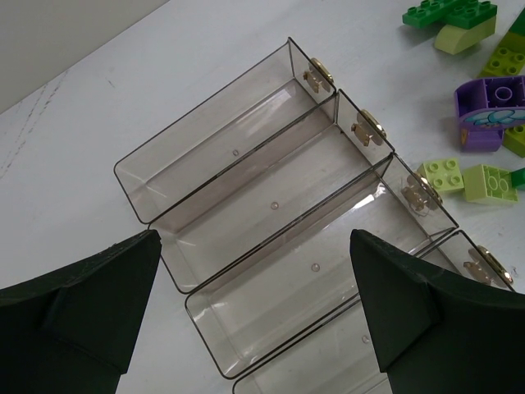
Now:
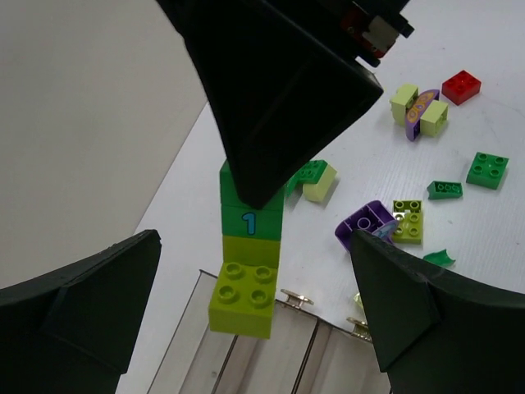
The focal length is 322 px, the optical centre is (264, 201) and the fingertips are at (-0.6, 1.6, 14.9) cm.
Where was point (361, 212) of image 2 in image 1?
[508, 79]
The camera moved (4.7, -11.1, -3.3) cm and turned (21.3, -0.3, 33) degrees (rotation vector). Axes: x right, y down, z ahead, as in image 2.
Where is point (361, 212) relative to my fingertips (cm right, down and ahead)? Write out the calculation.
Match in image 1: (508, 79)
Lens distortion: small
Without the rotation = (508, 79) rotated by (-21.3, 0.3, -33) degrees = (418, 101)
Shift in y = 101 - 212 = -111 px
Pixels from centre = 101 - 201 = -100 px
Depth = (focal length * move down - pixels from centre * move ahead) / shift = (322 * (-11.1) - (-100) * (-3.3)) / (-111) = (-3574.2 - 330) / (-111) = -3904.2 / (-111) = 35.2 cm
Right of the camera = (x - centre x) * depth / focal length = (361 - 264) * 35.2 / 322 = 10.6 cm
Down from the camera = (y - centre y) * depth / focal length = (212 - 201) * 35.2 / 322 = 1.2 cm
From the fingertips = (right, down, depth) - fingertips = (10.6, 1.2, 35.2) - (-0.6, 1.6, 14.9) = (11.2, -0.4, 20.3) cm
Between the fingers? no
